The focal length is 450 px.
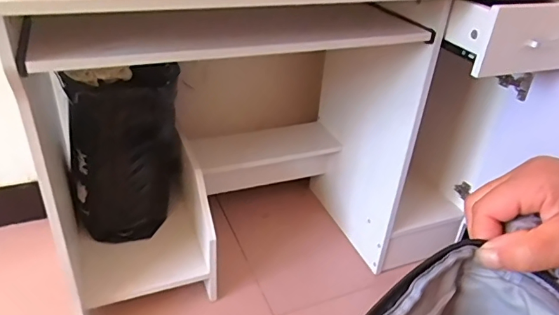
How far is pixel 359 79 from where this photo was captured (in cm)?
112.9

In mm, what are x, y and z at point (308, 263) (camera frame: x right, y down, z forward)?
(76, 277, 1179)

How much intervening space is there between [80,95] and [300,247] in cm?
65.7

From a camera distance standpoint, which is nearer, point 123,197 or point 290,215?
point 123,197

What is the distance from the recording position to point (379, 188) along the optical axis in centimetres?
107.2

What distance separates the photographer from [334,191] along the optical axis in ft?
4.073

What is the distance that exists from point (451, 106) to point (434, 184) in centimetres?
23.9

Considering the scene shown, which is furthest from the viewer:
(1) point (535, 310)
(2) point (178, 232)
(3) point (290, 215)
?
(3) point (290, 215)

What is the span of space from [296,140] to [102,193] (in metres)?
0.529

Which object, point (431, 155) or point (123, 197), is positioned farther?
point (431, 155)

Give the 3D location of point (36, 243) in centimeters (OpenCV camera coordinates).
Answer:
(-61.2, 21.7, 113.9)

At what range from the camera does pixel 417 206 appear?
1221mm

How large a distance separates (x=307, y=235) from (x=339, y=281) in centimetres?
15.0

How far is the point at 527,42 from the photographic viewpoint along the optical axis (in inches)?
28.81

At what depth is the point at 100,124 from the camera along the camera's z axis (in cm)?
93.2

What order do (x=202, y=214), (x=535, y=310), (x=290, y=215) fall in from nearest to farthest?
1. (x=535, y=310)
2. (x=202, y=214)
3. (x=290, y=215)

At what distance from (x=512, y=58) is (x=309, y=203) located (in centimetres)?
69.2

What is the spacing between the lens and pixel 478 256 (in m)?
0.276

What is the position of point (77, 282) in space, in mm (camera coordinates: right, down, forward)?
(-385, 237, 860)

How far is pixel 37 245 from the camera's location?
1136 mm

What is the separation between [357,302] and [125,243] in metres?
0.550

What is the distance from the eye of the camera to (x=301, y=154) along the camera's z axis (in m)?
1.255

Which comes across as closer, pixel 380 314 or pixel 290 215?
pixel 380 314
